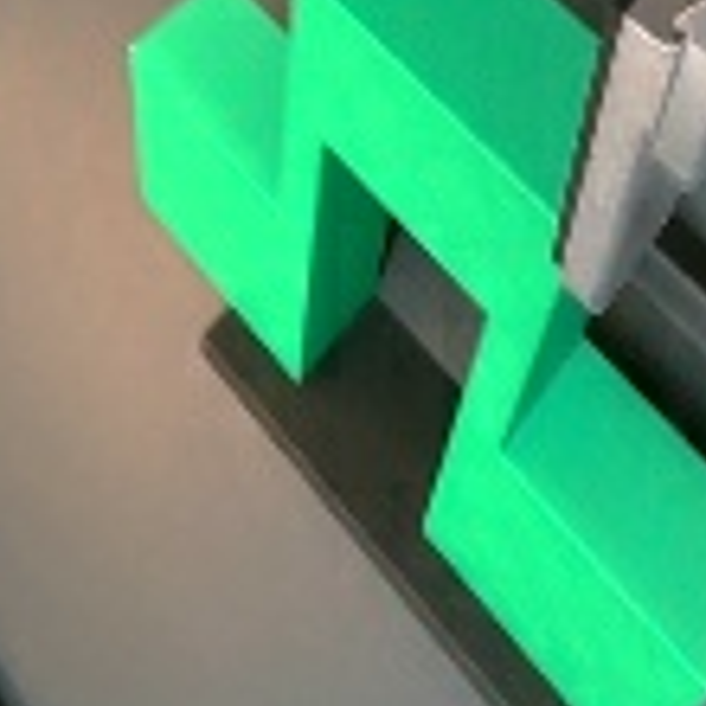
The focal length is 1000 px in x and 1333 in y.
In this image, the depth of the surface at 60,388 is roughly 0.33 metres.
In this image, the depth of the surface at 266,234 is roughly 0.23 metres.
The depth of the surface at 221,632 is 0.31 metres.
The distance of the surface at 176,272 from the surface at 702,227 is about 0.15 metres.
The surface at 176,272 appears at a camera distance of 0.30 metres.
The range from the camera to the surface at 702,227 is 0.24 metres.
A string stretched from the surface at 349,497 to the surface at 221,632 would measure 0.09 metres.
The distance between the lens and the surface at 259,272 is 0.24 metres.
